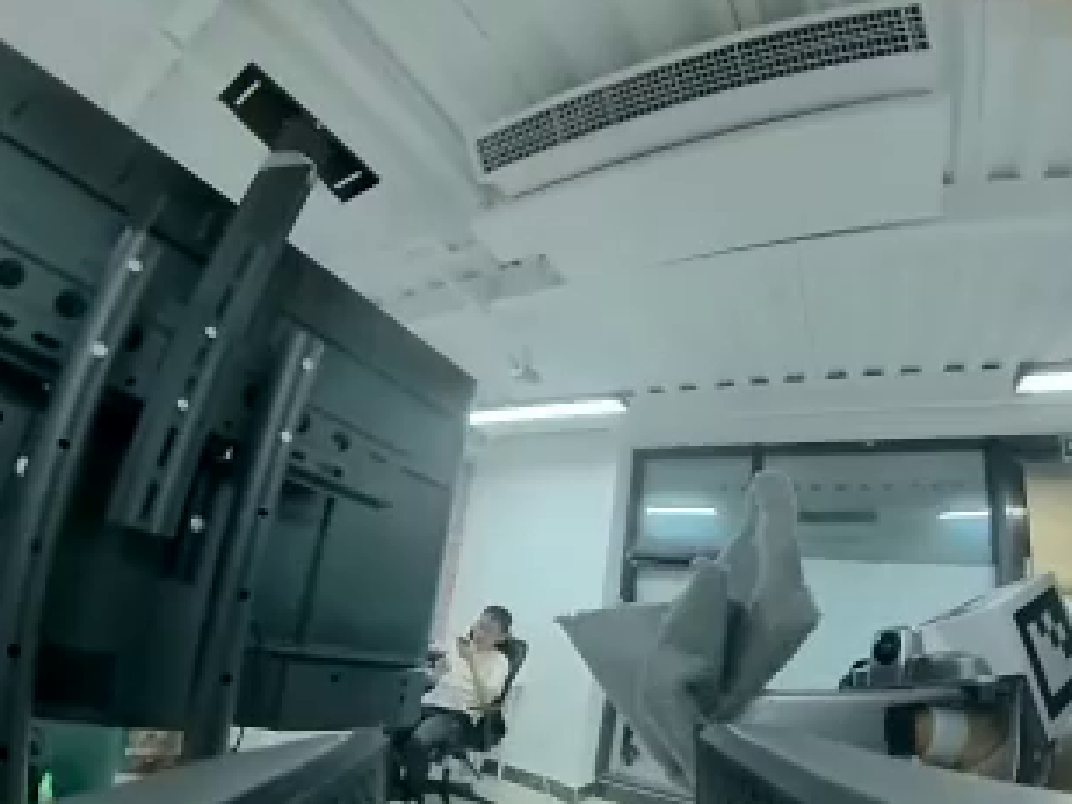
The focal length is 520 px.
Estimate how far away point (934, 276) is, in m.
2.103
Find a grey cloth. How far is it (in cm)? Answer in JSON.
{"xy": [680, 666], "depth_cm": 16.7}
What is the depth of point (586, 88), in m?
1.365
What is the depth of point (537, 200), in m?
1.748
